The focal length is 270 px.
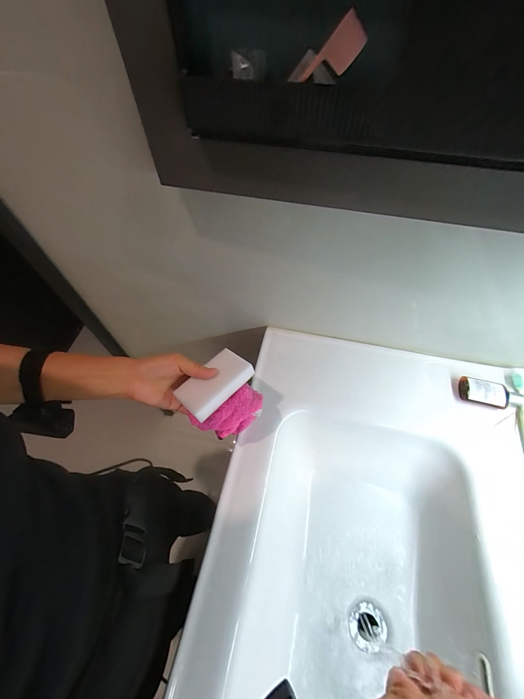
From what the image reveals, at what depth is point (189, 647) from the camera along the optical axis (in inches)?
12.53

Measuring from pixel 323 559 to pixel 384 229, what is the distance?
1.733ft

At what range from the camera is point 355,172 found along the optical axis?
0.957 ft

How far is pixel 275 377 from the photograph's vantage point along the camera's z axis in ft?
1.760

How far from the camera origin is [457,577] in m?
0.426

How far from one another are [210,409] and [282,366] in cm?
22.5

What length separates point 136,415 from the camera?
1.261 meters

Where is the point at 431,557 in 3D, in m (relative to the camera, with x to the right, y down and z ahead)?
(0.280, 0.344, 0.454)

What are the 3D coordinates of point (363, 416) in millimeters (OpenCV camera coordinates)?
(189, 124, 511)

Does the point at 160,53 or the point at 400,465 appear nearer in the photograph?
the point at 160,53

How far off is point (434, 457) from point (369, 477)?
0.116 metres

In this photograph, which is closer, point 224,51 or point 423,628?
point 224,51

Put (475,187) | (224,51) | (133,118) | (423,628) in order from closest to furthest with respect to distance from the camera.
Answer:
1. (224,51)
2. (475,187)
3. (133,118)
4. (423,628)

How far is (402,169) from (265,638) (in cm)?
63.6

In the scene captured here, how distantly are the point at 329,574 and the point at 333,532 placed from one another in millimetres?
60

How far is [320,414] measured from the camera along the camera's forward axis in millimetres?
512

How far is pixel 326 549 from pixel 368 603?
9.3 cm

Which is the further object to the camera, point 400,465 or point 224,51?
point 400,465

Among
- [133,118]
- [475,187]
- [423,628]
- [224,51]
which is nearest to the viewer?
[224,51]

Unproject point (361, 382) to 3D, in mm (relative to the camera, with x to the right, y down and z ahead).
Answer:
(195, 65, 538)

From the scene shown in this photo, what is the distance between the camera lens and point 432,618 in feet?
1.383

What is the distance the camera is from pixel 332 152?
10.98 inches

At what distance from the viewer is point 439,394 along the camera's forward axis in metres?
0.516
